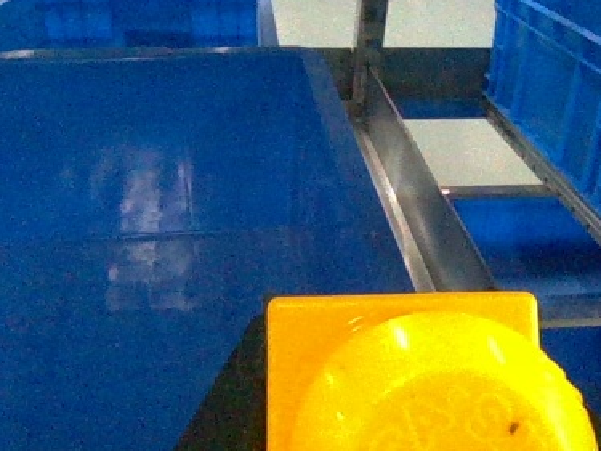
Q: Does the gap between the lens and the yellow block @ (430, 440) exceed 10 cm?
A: No
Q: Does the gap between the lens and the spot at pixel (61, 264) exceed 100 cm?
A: No
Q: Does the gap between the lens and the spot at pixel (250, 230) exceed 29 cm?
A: Yes
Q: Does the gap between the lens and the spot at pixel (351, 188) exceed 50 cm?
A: No
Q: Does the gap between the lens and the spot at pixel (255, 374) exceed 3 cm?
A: Yes
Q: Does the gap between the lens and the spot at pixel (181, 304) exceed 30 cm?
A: Yes
